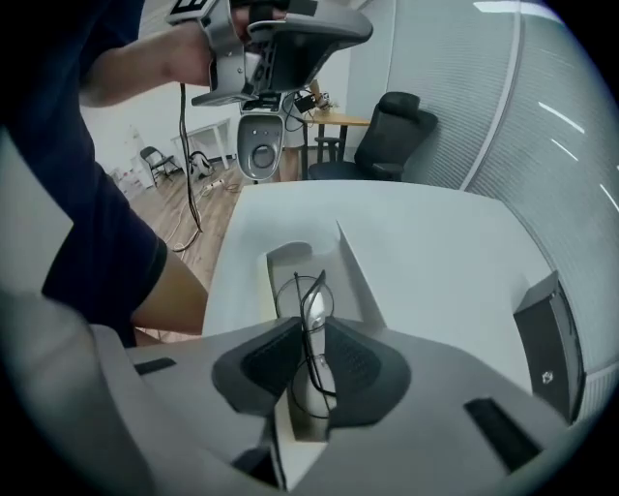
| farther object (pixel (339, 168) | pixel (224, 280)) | pixel (339, 168) |
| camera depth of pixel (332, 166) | 1079 millimetres |
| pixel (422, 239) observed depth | 214 millimetres |
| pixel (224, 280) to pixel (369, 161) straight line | 1224 millimetres |
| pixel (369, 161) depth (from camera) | 1001 millimetres |
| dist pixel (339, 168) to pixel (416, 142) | 583 millimetres |
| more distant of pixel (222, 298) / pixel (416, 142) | pixel (416, 142) |
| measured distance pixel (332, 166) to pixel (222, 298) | 1188 millimetres |
